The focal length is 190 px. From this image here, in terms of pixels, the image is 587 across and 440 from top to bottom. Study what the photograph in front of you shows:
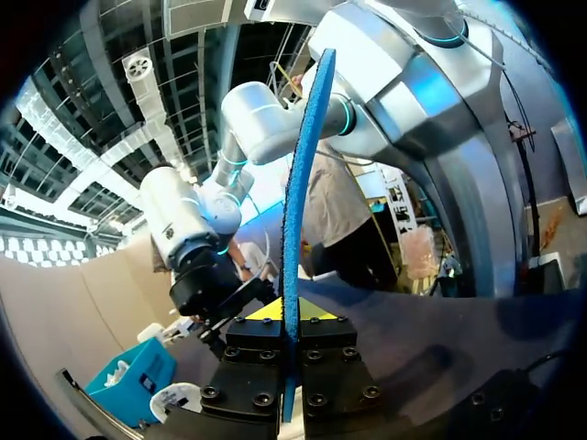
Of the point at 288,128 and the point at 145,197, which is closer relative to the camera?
the point at 145,197

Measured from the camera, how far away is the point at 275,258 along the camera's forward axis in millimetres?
2108

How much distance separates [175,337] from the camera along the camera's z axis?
4.186 ft

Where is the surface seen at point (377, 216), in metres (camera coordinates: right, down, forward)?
(1.027, -0.092, 2.177)

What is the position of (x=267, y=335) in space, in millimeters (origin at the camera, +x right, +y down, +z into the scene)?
(-10, 47, 72)

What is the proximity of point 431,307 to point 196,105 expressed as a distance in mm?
5995

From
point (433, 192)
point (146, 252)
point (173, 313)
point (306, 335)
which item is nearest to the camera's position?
point (306, 335)

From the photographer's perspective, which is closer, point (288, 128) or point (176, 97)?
point (288, 128)

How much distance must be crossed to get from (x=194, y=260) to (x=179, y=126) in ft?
19.66

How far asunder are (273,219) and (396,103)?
75.17 inches

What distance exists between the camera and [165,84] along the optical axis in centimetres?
292.3

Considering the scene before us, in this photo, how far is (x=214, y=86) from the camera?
3.74 metres

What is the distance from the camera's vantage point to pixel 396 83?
24.8 centimetres

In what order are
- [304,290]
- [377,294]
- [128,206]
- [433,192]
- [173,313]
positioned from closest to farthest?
[377,294] < [433,192] < [304,290] < [173,313] < [128,206]

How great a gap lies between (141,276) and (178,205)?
264.9cm

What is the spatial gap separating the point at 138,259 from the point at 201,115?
4.52 m

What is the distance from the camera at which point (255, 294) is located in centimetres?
23.4

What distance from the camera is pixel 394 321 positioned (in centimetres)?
27.7

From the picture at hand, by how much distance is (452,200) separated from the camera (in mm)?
401

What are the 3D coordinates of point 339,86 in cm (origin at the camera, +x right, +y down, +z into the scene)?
(12.7, -36.7, 41.0)

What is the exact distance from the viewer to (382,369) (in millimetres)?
195

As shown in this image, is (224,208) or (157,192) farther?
(224,208)

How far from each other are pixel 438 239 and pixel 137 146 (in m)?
5.89
